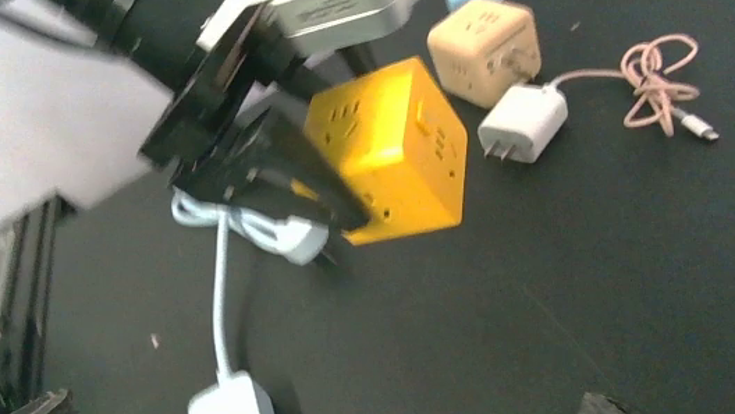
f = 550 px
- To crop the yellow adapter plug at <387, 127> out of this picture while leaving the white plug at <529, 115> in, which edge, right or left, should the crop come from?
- left
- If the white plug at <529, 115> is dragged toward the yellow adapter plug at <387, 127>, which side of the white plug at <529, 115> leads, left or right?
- left
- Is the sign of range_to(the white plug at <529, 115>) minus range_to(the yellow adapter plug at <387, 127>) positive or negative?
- positive
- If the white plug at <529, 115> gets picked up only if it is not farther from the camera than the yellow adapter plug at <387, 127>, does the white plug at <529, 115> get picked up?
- no
